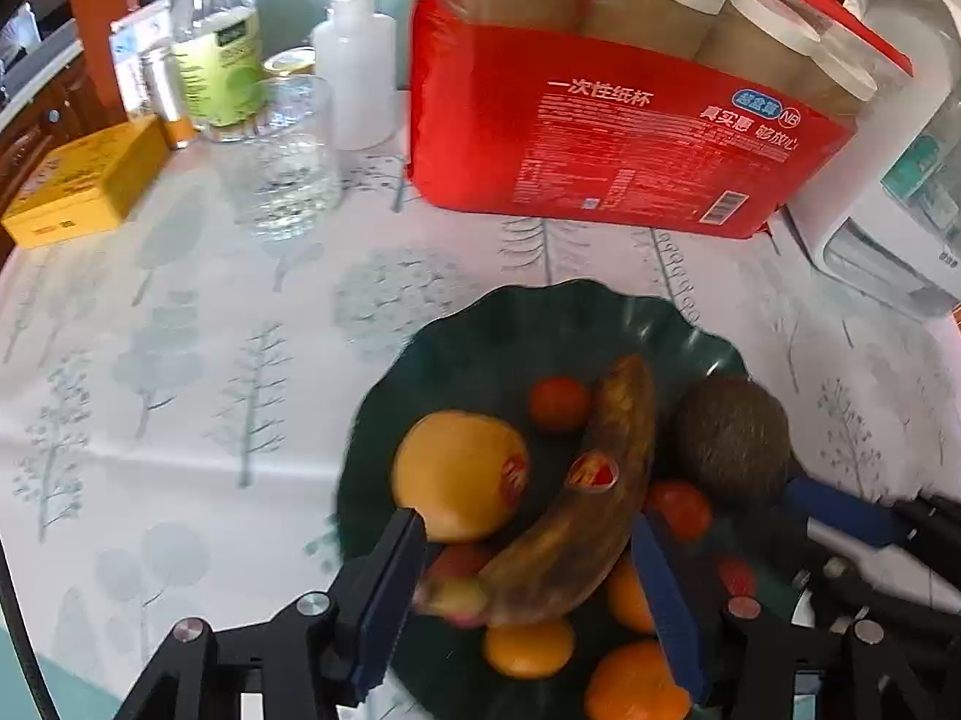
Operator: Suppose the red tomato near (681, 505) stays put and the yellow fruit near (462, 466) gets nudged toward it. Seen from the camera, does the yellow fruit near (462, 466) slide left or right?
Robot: right
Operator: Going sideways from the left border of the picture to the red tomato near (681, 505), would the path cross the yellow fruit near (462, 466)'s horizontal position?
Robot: yes
